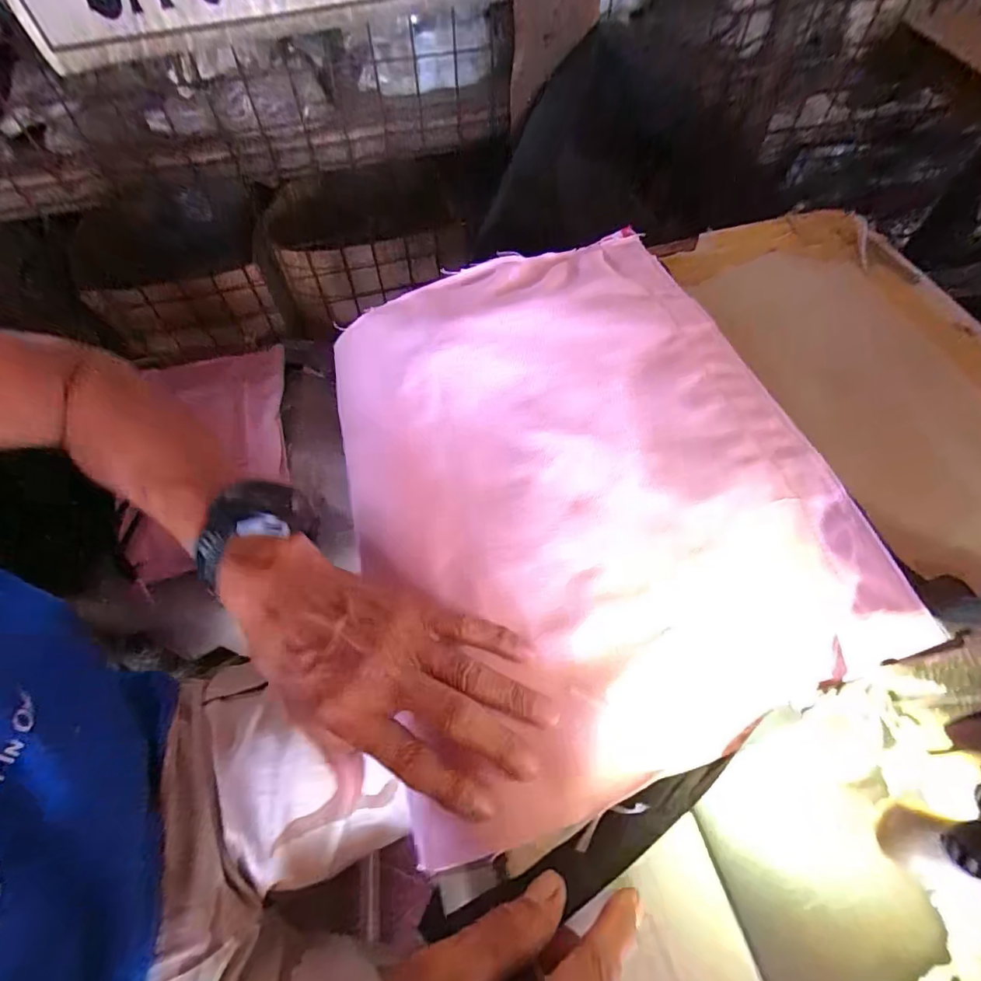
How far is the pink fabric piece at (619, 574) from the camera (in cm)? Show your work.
Endpoints: (417, 859), (929, 609)
Real size ≈ 37.9 cm
Apparent size = sqrt((929 - 417)^2 + (859 - 609)^2) = 570 px
Focal length ≈ 480 px
Depth = focal length * real size / apparent size = 480 * 37.9 / 570 = 31.9 cm
